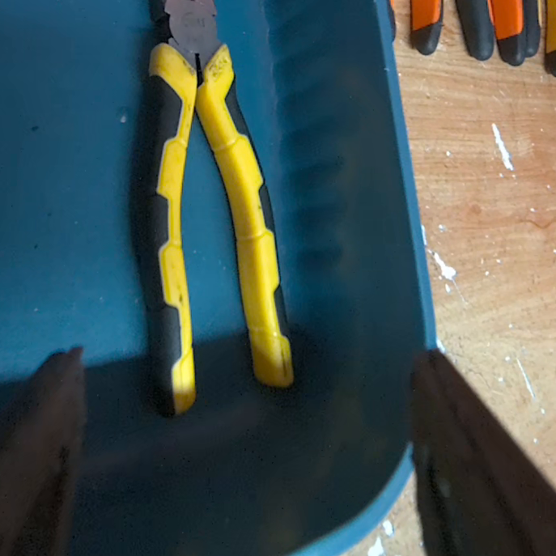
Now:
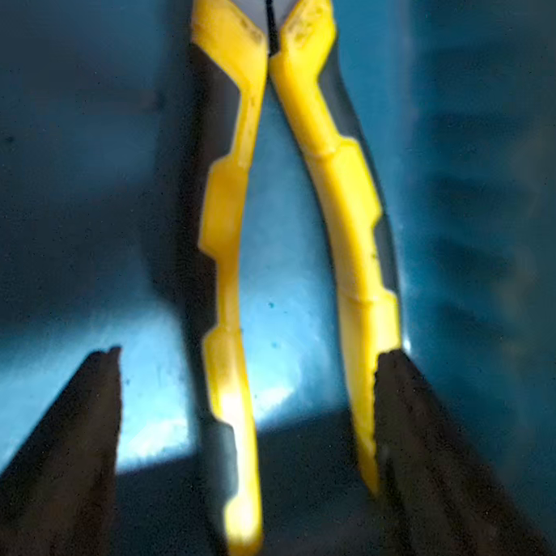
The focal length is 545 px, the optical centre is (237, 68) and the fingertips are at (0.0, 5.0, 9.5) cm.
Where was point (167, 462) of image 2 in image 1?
[126, 359]
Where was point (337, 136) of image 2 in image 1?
[235, 133]
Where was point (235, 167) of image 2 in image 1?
[179, 144]
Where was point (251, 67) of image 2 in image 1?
[188, 87]
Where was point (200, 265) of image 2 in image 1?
[157, 203]
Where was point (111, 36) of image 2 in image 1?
[101, 75]
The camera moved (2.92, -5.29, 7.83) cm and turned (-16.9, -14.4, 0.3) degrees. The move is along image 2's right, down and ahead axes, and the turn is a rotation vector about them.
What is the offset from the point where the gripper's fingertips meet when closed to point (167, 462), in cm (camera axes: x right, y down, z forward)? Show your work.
Same point in image 1: (126, 359)
Lens distortion: small
With the camera's turn undone = (126, 359) rotated by (16.9, 14.4, -0.3) degrees = (270, 172)
Parallax in y = 172 - 462 = -290 px
Pixels from centre = 172 - 68 = 104 px
Depth = (focal length * move down - pixels from centre * move ahead) / parallax = (545 * (-5.29) - 104 * 7.83) / (-290) = (-2883.05 - 814.32) / (-290) = -3697.37 / (-290) = 12.7 cm
Right of the camera ≈ -1.6 cm
Down from the camera ≈ 8.6 cm
From the fingertips = (right, down, depth) - fingertips = (-1.6, 8.6, 12.7) - (0.0, 5.0, 9.5) = (-1.6, 3.6, 3.2) cm
Would the fingertips close on that exact spot? no
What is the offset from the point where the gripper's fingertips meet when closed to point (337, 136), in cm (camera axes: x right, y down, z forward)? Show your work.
Same point in image 1: (235, 133)
Lens distortion: small
With the camera's turn undone = (235, 133) rotated by (16.9, 14.4, -0.3) degrees = (376, -31)
Parallax in y = -31 - 136 = -167 px
Pixels from centre = -31 - 68 = -99 px
Depth = (focal length * move down - pixels from centre * move ahead) / parallax = (545 * (-5.29) - (-99) * 7.83) / (-167) = (-2883.05 - (-775.17)) / (-167) = -2107.88 / (-167) = 12.6 cm
Right of the camera = (x - centre x) * depth / focal length = (337 - 237) * 12.6 / 545 = 2.3 cm
Down from the camera = (y - centre y) * depth / focal length = (136 - 68) * 12.6 / 545 = 1.6 cm
From the fingertips = (right, down, depth) - fingertips = (2.3, 1.6, 12.6) - (0.0, 5.0, 9.5) = (2.3, -3.4, 3.1) cm
Would the fingertips close on that exact spot? no
